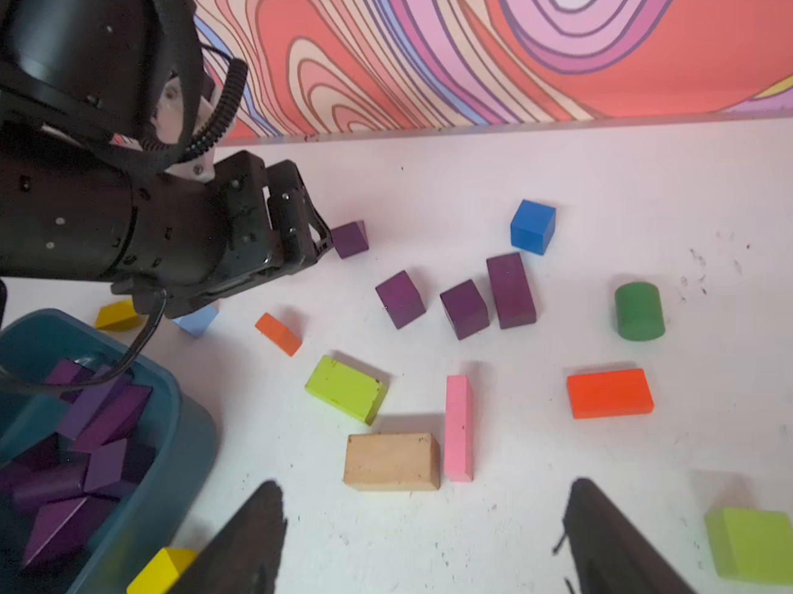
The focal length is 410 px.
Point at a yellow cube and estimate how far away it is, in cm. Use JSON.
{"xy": [172, 556], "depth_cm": 27.3}
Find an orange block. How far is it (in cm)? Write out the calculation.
Position in the image: (604, 394)
Edges: (570, 398), (649, 390)
Apparent span = √((649 − 570)² + (398 − 390)²) = 79 px
Actual span ≈ 5.2 cm
Distance from the camera = focal length × actual span / apparent span = 410 × 5.2 / 79 = 27.0 cm
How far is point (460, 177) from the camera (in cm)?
44.7
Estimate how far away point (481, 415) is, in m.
0.306
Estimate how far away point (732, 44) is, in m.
0.387
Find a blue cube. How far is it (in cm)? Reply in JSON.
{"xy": [535, 221], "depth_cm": 35.4}
